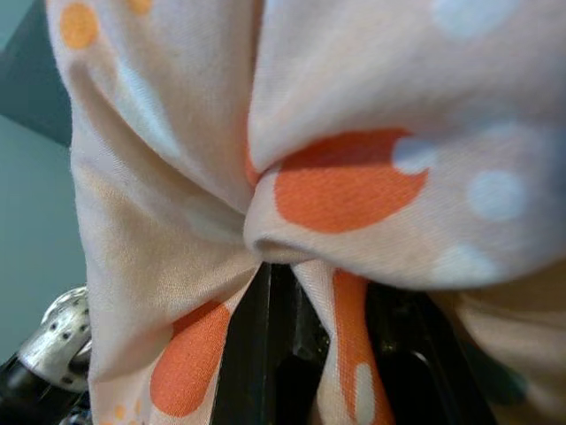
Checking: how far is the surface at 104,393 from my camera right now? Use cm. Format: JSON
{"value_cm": 12.0}
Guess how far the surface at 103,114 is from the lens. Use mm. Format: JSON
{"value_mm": 72}
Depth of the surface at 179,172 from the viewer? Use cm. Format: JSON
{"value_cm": 7.8}
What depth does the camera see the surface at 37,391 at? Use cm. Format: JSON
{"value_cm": 26.6}
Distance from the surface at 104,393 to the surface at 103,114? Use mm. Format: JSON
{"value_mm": 98}
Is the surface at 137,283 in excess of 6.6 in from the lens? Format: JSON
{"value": false}
